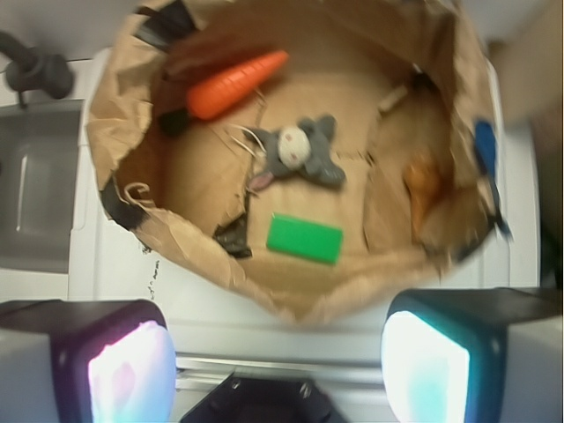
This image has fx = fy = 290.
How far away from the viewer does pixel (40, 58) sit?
Pixel (40, 58) sits about 0.264 meters away.
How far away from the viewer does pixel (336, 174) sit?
Pixel (336, 174) sits about 0.239 meters away.
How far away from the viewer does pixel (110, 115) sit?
Pixel (110, 115) sits about 0.179 meters away.
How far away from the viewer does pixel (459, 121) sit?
Pixel (459, 121) sits about 0.164 meters away.
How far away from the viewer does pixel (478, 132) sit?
Pixel (478, 132) sits about 0.158 meters away.
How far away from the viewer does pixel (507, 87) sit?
Pixel (507, 87) sits about 0.250 meters away.
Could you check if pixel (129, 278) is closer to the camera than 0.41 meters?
Yes
